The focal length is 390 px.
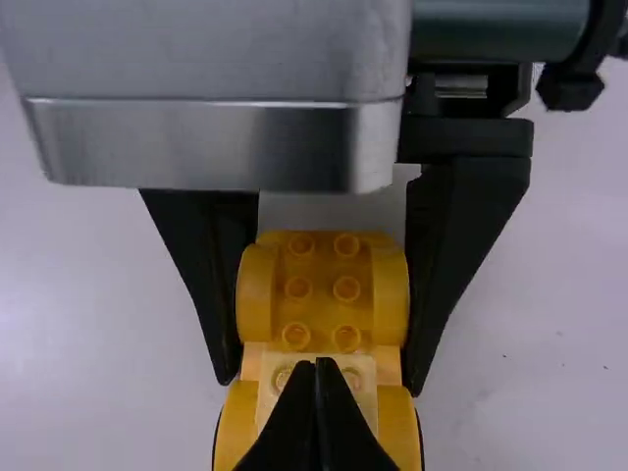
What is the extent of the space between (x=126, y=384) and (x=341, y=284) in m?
0.092

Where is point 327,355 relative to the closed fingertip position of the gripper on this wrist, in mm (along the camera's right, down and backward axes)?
(3, -3, -11)

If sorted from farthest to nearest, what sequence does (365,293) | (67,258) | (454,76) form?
1. (67,258)
2. (365,293)
3. (454,76)

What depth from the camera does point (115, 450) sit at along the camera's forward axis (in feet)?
0.429

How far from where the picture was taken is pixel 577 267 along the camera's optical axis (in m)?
0.151

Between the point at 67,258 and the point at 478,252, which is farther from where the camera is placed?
the point at 67,258

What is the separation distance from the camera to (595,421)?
0.414 ft

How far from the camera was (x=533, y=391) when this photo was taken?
0.431ft

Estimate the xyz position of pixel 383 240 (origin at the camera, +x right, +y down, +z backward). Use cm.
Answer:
(2.1, 0.0, -12.0)

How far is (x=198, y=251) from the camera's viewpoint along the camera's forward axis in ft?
0.348

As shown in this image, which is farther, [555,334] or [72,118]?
[555,334]

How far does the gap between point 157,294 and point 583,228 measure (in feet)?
0.583

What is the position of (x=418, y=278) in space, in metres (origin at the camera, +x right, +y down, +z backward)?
(0.030, 0.011, -0.111)

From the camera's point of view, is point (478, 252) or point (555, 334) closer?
point (478, 252)

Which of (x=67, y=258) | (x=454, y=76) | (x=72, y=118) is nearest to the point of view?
(x=72, y=118)

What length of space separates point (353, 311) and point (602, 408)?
9.4 centimetres

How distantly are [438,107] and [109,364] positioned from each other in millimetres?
143

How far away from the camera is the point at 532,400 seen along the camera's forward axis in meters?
0.130

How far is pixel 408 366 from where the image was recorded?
0.116 metres

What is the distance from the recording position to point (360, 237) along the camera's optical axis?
0.119 m

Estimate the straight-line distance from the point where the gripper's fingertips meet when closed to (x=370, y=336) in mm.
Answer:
23

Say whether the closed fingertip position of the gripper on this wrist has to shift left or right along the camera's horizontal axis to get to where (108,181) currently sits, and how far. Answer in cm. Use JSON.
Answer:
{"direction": "left", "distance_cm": 3.2}

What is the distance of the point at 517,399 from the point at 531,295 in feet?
0.129

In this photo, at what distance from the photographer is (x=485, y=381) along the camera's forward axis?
0.134 m

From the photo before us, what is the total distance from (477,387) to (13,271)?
0.634 ft

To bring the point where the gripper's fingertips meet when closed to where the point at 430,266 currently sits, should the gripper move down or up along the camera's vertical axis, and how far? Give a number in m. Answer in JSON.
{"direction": "up", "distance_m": 0.028}

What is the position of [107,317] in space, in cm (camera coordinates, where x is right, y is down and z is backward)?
(-8.3, 3.1, -15.3)
